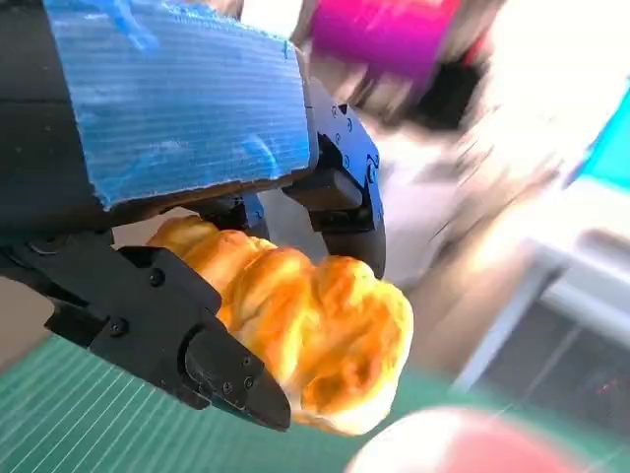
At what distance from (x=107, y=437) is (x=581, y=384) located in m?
1.246

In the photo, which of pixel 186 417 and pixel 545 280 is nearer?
pixel 186 417

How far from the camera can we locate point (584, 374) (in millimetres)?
1071

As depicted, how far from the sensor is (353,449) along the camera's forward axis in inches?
12.14

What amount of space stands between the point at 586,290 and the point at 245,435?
839 mm

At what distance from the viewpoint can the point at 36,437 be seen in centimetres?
24.3

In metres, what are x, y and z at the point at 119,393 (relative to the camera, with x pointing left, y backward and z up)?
(0.146, -0.288, -0.116)

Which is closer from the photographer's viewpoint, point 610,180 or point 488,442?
point 488,442

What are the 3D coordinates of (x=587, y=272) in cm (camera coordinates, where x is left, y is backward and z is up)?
(-57.5, -80.3, -7.0)

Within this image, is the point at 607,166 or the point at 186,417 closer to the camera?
the point at 186,417

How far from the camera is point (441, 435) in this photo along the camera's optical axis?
23.6cm

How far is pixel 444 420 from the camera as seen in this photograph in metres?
0.238

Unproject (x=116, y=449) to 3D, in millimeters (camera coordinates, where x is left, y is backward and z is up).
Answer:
(130, -252, -139)

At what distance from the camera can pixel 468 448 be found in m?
0.239

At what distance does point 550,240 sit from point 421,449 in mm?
767

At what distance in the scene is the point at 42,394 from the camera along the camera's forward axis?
0.269 m

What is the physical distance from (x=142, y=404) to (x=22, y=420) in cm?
7.2

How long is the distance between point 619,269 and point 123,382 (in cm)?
92.7

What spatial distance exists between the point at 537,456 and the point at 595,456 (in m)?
0.220

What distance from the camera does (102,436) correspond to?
0.842ft

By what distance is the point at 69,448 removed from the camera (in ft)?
0.798
